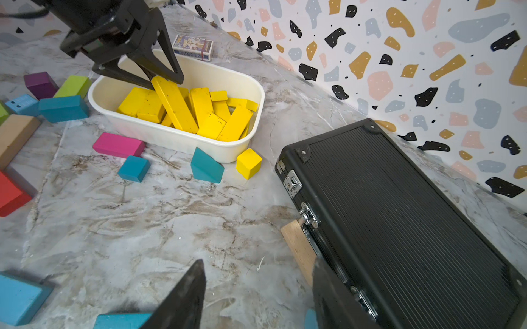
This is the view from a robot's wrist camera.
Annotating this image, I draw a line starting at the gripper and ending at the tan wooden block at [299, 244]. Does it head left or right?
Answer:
right
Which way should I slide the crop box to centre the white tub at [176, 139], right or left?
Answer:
left
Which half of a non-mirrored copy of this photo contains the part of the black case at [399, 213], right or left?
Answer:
right
